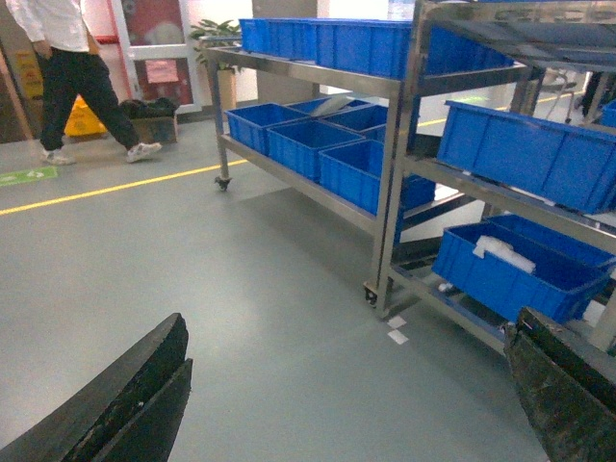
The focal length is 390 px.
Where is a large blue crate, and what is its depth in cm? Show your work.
Pixel: (570, 159)
Edges: (523, 188), (537, 120)
Span in the image = √((537 − 523)² + (188 − 120)²) = 69 px
Physical span ≈ 16.5 cm
Distance from the camera = focal length × physical span ÷ span in the image = 390 × 16.5 ÷ 69 = 93.3 cm
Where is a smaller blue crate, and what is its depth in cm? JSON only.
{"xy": [243, 124], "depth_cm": 214.8}
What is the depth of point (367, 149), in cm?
180.9
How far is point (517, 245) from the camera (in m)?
1.424
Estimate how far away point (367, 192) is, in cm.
149.1
